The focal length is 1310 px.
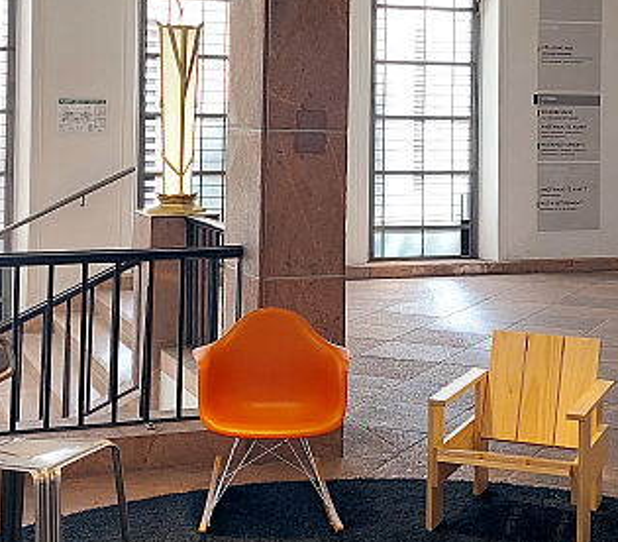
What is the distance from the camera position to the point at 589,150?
1096 cm

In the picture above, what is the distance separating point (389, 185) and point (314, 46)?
5.81m

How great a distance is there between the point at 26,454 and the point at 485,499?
5.70ft

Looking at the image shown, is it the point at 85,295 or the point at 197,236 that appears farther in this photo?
the point at 197,236

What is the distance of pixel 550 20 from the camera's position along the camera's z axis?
10.7 meters

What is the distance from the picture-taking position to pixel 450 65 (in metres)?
10.9

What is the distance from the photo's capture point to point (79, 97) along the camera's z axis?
30.9 feet

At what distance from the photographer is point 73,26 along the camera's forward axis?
369 inches

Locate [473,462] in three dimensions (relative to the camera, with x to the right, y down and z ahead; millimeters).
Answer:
(518, 600, 4115)

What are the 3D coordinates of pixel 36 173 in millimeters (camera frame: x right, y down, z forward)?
(-1934, -690, 9330)

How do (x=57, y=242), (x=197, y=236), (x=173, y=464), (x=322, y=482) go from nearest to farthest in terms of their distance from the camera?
(x=322, y=482) → (x=173, y=464) → (x=197, y=236) → (x=57, y=242)

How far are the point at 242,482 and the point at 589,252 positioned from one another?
6868 millimetres

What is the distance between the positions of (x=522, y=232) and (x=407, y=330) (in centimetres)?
320

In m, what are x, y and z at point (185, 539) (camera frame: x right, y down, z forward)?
(-0.38, 0.83, 4.08)

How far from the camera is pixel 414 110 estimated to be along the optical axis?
10.8 meters

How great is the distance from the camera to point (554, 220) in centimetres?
1094

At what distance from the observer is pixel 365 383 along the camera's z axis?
21.0 feet

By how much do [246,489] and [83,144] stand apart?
527 cm

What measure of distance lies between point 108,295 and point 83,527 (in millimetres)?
5028

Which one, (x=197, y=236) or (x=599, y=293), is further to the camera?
(x=599, y=293)

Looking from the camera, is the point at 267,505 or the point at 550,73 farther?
the point at 550,73

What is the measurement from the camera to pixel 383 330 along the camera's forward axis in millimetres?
7954

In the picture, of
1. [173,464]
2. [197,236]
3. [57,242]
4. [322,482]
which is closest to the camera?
[322,482]
